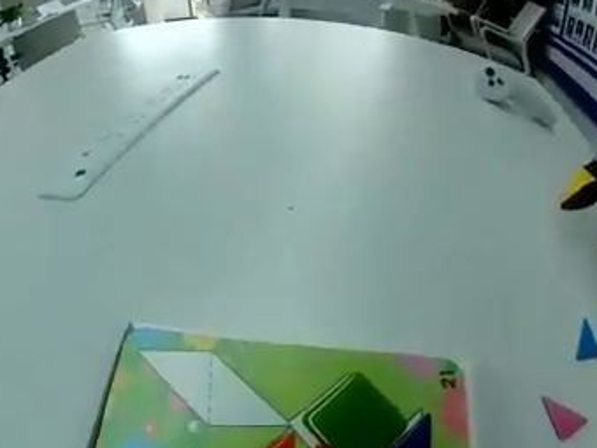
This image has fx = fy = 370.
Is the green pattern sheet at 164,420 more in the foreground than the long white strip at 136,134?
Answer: Yes
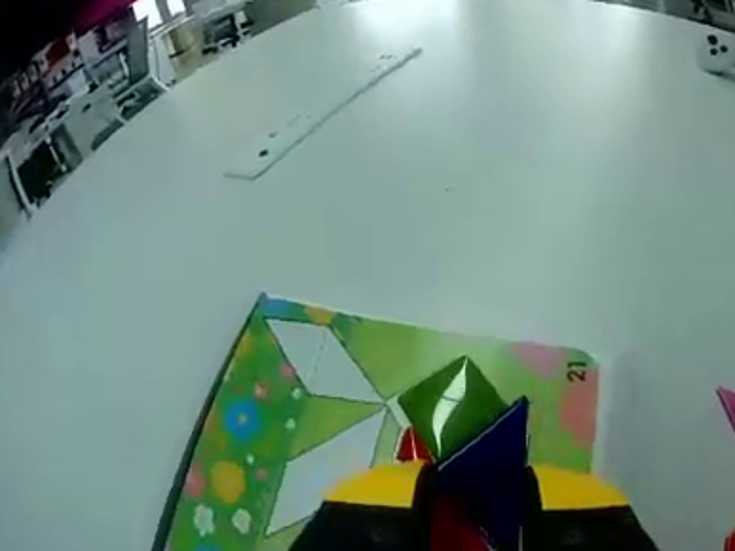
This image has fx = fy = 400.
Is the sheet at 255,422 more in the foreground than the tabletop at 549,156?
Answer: Yes
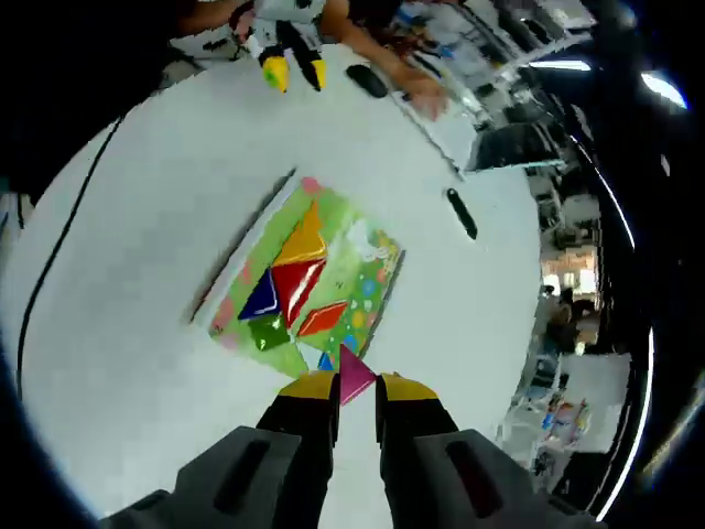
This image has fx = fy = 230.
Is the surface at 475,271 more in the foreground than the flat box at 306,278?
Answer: No
